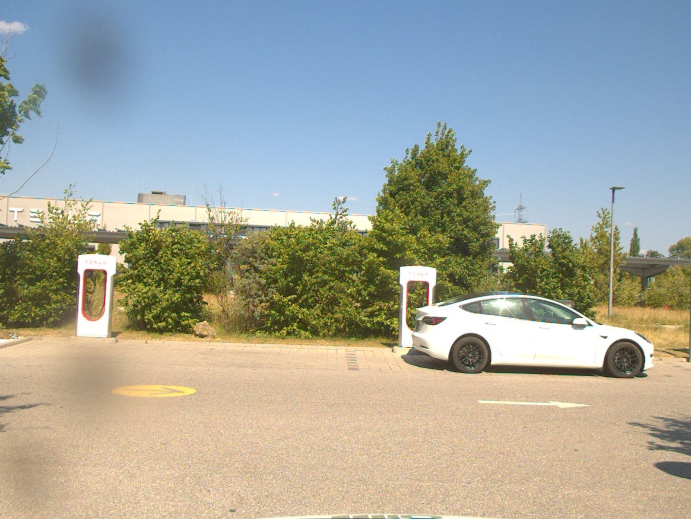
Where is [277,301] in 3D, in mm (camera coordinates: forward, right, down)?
(17458, -1705, 1002)

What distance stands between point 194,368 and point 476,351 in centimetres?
508

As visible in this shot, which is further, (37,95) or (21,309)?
(21,309)

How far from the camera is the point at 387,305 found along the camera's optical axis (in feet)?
55.6

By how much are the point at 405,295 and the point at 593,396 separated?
5975 mm

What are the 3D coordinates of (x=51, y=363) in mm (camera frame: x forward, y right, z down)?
(11829, -4967, 1664)

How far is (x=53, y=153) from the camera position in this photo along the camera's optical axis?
16038mm

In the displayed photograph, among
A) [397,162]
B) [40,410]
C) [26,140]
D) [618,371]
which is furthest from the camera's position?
[397,162]

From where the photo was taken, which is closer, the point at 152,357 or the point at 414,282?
the point at 152,357

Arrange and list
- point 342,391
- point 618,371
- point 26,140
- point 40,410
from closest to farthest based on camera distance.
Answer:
1. point 40,410
2. point 342,391
3. point 618,371
4. point 26,140

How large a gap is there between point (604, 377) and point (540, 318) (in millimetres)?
1488

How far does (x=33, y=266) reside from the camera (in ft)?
56.1

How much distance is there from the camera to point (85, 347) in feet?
46.9

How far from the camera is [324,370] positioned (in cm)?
1192

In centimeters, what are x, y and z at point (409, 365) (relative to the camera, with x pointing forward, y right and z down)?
(1326, 122, 191)

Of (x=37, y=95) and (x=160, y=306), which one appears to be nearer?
(x=37, y=95)

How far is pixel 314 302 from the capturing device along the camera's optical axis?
18.0 meters

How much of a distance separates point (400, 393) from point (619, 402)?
9.42 ft

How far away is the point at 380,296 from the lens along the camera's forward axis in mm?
18907

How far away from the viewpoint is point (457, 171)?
20178 millimetres

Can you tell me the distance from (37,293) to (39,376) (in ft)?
25.9

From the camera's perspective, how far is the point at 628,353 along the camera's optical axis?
42.4 ft

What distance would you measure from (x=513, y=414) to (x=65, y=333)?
1157 centimetres
